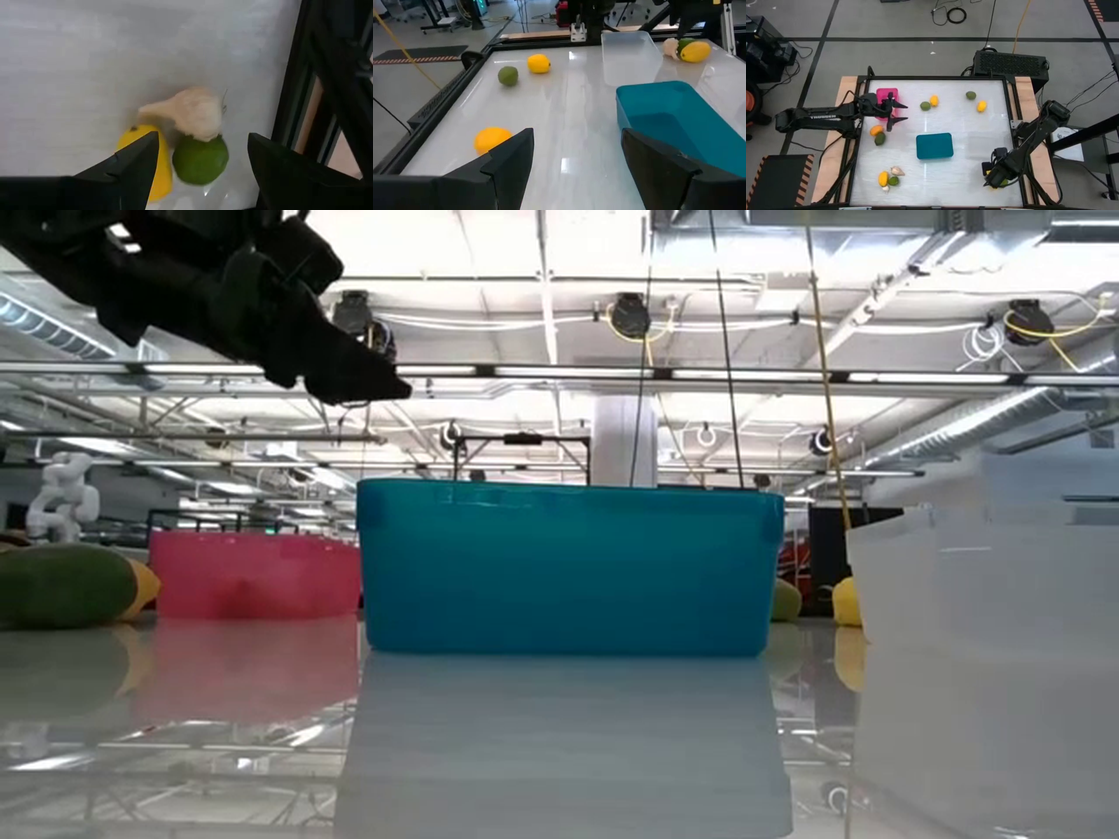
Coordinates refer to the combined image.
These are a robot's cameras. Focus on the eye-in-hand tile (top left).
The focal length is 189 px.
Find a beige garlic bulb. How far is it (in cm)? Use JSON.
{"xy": [189, 112], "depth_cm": 14.8}
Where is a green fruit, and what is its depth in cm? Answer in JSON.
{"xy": [200, 159], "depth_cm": 16.0}
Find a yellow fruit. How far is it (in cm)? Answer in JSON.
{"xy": [162, 169], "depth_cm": 15.3}
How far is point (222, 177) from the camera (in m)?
0.23
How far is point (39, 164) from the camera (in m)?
0.18
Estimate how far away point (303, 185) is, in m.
0.07
